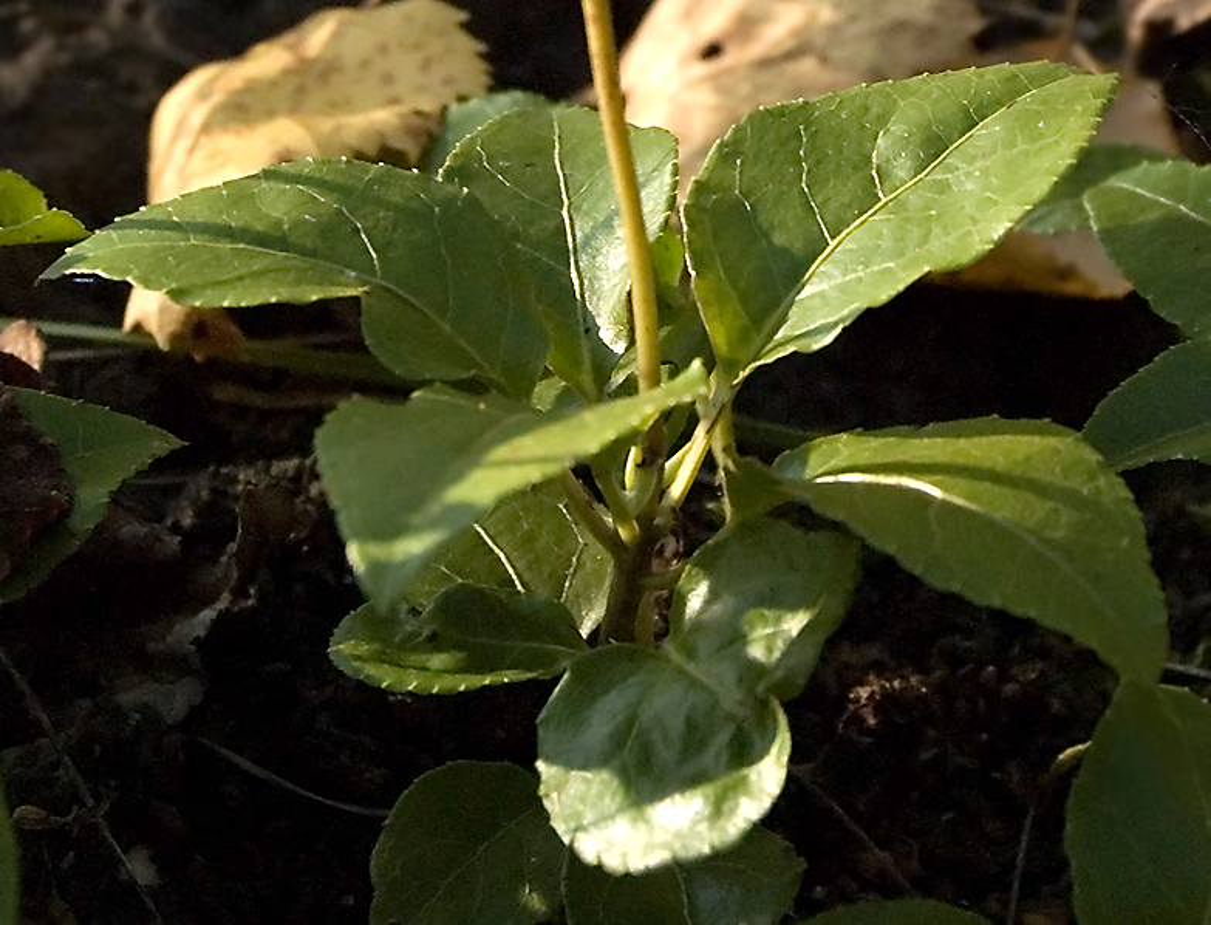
Please tell me the depth of the rounded leaf at pixel (656, 760) as seen from the camera.

16.9 cm

Edge to edge, how wide is the rounded leaf at pixel (656, 760)?

2.4 cm

What width must the gripper clear to close on the pale green stem at pixel (590, 514)?

0.2 cm

How wide is the dry stick at pixel (286, 783) where the fingers would close on it?

0.1 cm

Who's closer to the camera, the pale green stem at pixel (590, 514) or the dry stick at pixel (286, 783)?

the pale green stem

